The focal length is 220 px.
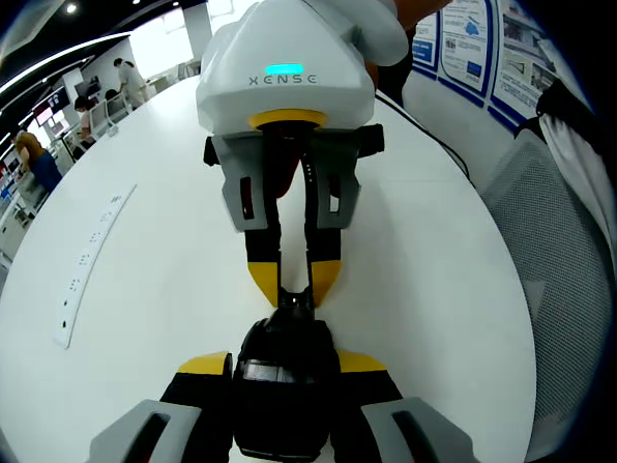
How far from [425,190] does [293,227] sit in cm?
19.2

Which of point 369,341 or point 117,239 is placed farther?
point 117,239

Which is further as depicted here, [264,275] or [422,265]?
[422,265]

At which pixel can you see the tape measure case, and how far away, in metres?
(285, 403), 0.064 metres

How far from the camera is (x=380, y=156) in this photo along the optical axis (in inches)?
12.50

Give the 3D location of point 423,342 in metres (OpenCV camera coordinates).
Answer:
(0.101, 0.092, 0.151)

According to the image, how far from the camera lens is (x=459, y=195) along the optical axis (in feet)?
0.879

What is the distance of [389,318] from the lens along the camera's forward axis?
16.7cm

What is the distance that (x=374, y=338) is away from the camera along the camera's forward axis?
6.20 inches

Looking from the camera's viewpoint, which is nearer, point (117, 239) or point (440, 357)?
point (440, 357)

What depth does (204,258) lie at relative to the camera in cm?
20.7

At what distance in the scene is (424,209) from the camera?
246mm

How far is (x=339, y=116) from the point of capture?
3.16 inches

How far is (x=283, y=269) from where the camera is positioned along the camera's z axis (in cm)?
19.9

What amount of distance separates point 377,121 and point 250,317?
1.444 ft

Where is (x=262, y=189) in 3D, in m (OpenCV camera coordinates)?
(-0.029, -0.027, 0.133)

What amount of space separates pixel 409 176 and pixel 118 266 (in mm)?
415

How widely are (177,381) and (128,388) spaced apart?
15.6 cm
